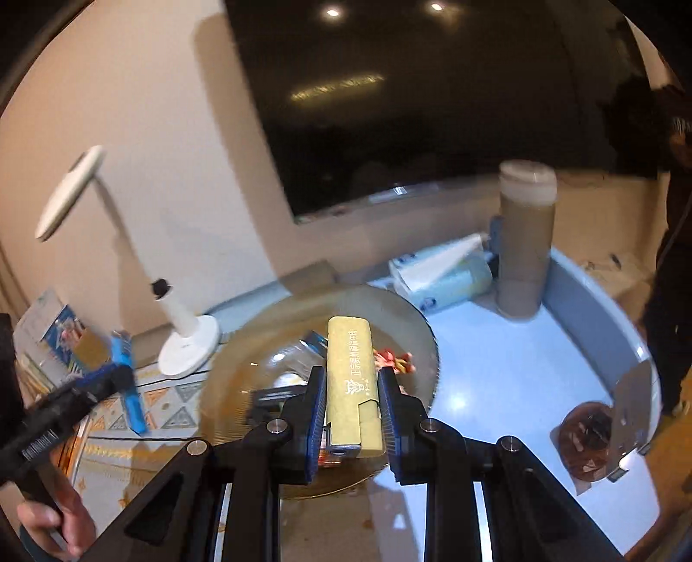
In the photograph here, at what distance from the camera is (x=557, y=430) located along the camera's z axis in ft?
0.636

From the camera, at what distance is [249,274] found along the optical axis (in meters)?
0.494

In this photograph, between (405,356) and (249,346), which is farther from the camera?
(249,346)

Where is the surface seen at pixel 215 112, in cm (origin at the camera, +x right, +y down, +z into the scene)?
(-21.3, -30.9, 29.9)

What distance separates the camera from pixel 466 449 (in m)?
0.066

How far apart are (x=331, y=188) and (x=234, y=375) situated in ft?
0.894

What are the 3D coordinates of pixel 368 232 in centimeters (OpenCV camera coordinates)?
(3.5, -13.5, 47.1)

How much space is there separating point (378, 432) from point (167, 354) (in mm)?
516

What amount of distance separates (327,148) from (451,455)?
0.328 metres

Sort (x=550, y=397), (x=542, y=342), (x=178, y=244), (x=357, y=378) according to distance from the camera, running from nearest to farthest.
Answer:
(x=357, y=378)
(x=550, y=397)
(x=542, y=342)
(x=178, y=244)

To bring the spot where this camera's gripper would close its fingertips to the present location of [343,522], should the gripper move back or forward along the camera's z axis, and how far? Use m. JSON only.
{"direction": "forward", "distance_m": 0.064}

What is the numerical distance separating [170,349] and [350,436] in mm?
509

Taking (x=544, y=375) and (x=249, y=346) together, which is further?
(x=249, y=346)

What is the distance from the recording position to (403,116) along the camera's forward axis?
0.867 feet

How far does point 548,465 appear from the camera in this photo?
0.564ft

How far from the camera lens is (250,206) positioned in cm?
41.4

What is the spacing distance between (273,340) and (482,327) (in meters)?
0.290

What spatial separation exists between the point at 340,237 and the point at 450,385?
316 millimetres

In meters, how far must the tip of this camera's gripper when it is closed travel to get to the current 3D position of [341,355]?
0.014

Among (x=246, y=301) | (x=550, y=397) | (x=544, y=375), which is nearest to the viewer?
(x=550, y=397)

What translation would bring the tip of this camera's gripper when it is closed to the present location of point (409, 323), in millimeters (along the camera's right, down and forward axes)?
(67, -18, 169)

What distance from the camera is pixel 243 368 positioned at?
33.0 centimetres

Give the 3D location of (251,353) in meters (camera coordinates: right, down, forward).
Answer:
(-0.133, 0.063, 0.343)

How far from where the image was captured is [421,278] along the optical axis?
356 mm

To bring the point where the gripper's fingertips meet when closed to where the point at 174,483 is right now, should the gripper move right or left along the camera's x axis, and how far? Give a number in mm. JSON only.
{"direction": "left", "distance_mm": 48}

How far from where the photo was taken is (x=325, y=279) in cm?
48.7
